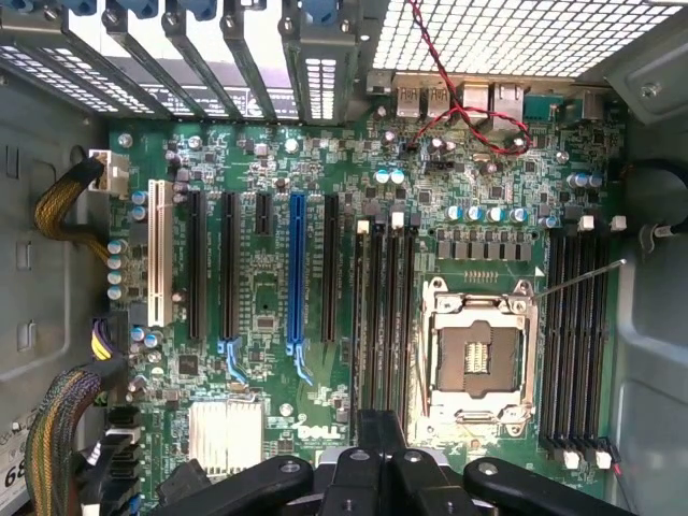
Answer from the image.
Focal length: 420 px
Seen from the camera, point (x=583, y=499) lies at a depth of 82 mm.
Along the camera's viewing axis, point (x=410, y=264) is 261 mm out.
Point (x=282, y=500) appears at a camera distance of 86 mm.
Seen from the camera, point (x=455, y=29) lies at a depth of 180 mm.
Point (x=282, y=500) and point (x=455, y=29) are 186 mm apart.
